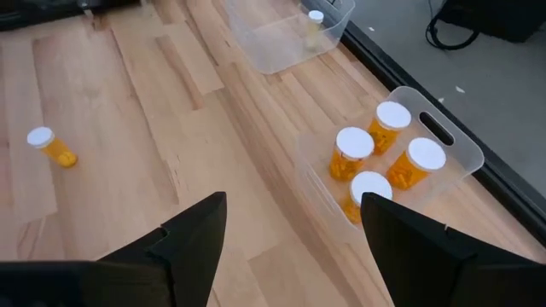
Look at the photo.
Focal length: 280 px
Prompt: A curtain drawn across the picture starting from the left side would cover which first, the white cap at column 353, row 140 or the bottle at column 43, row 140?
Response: The bottle

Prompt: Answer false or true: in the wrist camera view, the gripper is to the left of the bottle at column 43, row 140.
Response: False

